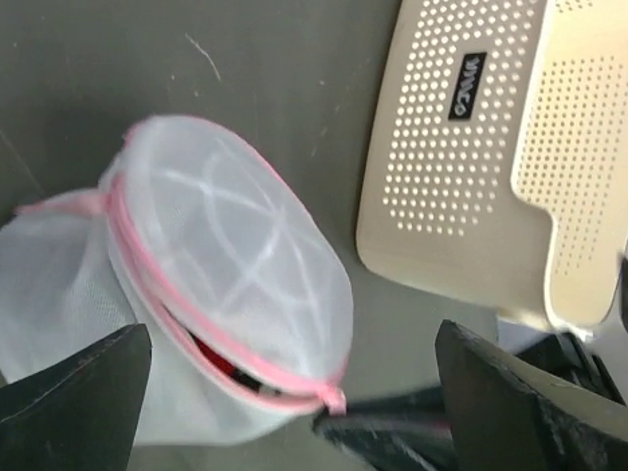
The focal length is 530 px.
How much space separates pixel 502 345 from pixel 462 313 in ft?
0.538

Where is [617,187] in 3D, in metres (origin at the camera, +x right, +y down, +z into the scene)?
(0.334, -0.053, 0.595)

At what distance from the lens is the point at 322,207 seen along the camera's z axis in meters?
0.489

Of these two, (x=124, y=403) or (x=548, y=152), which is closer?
(x=124, y=403)

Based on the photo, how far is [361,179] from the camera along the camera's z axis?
52.2 centimetres

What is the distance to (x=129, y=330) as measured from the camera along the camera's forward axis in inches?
5.23

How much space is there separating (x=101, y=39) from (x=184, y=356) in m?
0.226

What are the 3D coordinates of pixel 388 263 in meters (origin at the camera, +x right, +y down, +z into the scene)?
(0.069, 0.027, 0.497)

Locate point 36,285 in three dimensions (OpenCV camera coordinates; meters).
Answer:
(-0.129, 0.023, 0.236)

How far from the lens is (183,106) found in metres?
0.376

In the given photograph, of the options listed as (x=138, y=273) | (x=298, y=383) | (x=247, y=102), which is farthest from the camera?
(x=247, y=102)

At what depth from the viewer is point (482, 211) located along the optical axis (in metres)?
0.418

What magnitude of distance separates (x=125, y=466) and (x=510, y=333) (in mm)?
775

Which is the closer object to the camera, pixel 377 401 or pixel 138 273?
pixel 138 273

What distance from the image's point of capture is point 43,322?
0.753 ft

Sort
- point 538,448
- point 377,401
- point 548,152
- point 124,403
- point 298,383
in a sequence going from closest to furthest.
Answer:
point 538,448 → point 124,403 → point 298,383 → point 377,401 → point 548,152

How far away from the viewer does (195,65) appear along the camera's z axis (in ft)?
1.245

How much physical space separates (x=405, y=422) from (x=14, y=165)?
0.261 metres

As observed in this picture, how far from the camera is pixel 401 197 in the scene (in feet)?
1.567

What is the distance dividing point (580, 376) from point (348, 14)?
14.62 inches

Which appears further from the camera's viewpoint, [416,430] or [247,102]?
[247,102]

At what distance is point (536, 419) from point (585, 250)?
585 mm

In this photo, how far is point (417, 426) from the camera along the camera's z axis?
0.238m
